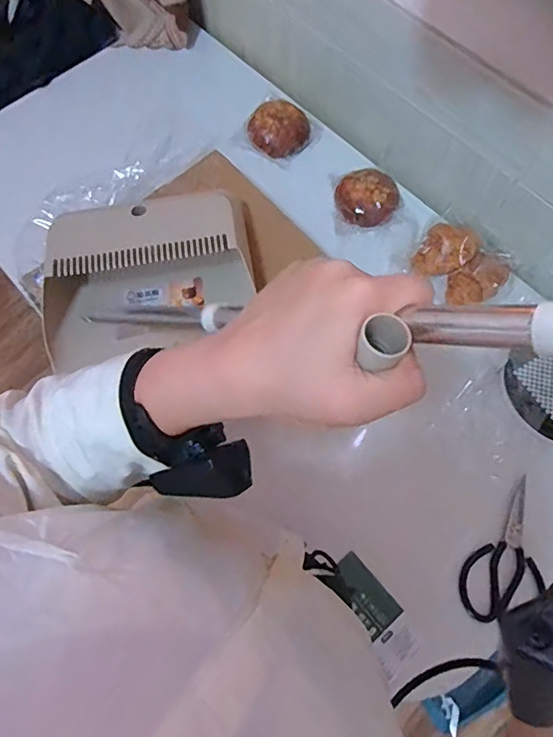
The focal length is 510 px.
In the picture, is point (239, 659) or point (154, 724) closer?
point (154, 724)

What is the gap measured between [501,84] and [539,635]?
0.672 m

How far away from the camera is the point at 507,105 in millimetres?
662

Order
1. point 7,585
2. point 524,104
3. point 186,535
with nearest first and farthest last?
point 7,585
point 186,535
point 524,104

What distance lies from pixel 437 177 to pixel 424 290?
665 mm

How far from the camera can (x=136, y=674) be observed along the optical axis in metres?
0.221

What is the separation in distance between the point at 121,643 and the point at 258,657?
0.229 feet

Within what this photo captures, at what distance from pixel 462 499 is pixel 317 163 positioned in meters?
0.599

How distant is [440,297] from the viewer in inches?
30.62

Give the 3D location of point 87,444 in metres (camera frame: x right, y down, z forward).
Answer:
(-0.110, 0.044, 0.298)

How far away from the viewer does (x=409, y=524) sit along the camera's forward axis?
2.360 ft

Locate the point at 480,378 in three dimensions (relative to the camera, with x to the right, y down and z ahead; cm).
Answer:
(27.7, 1.3, 69.8)

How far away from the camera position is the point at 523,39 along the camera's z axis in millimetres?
586

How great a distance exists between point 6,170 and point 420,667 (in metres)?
1.078

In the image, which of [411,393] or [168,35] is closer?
[411,393]

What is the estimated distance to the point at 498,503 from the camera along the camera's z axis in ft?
2.248

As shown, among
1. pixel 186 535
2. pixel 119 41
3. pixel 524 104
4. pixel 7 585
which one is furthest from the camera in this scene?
pixel 119 41

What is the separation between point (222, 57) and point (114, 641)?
1.106 meters

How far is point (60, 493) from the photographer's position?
32.0 cm

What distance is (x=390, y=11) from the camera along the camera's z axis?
70.1 cm

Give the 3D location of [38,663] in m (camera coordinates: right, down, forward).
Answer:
(-0.096, 0.119, 0.207)

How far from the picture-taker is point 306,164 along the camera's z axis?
890mm

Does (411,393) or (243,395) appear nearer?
(411,393)
